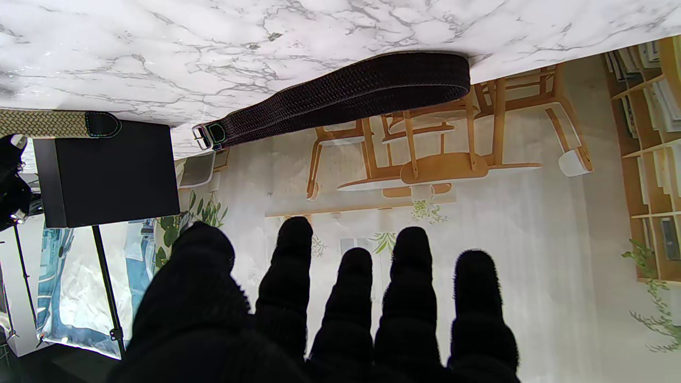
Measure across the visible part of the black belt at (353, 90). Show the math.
Actual size ≈ 35.1 cm
Edge pixels: (221, 118), (469, 67)
Size in pixels = √((469 − 221)² + (118 − 67)²) = 253 px
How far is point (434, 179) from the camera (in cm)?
64.0
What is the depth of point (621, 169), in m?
0.528
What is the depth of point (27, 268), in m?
2.317
